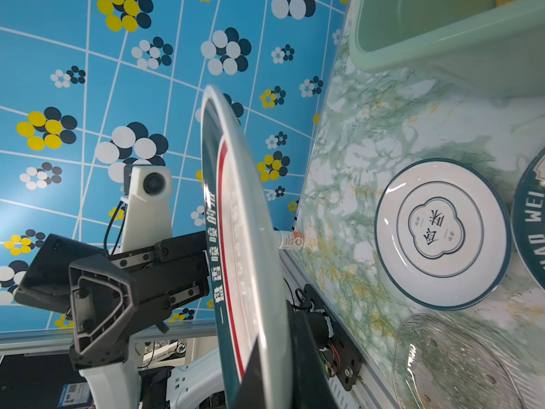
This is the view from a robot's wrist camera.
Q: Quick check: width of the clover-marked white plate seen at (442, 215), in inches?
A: 6.8
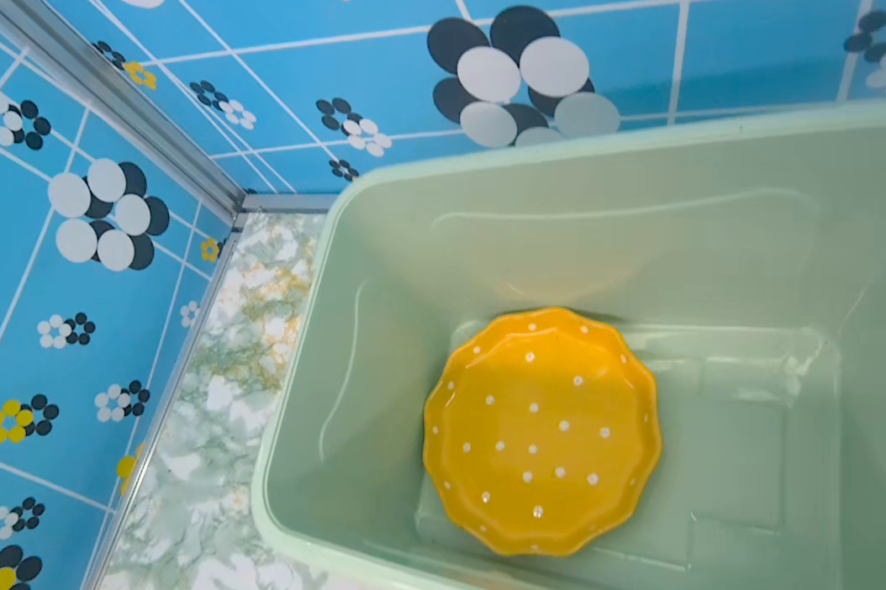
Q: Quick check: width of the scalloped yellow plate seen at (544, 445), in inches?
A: 7.5
